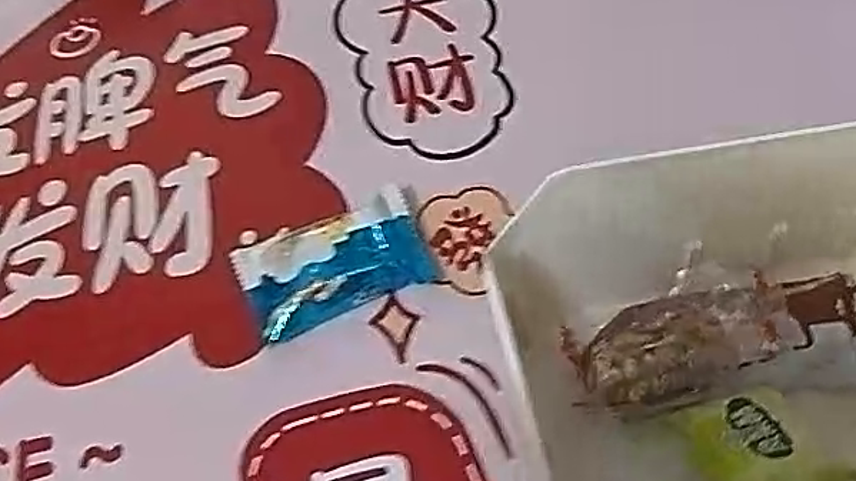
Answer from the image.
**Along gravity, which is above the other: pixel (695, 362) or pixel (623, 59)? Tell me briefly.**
It's pixel (695, 362).

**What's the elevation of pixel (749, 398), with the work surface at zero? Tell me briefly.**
It's 0.023 m up.

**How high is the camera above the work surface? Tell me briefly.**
The camera is at 0.310 m.

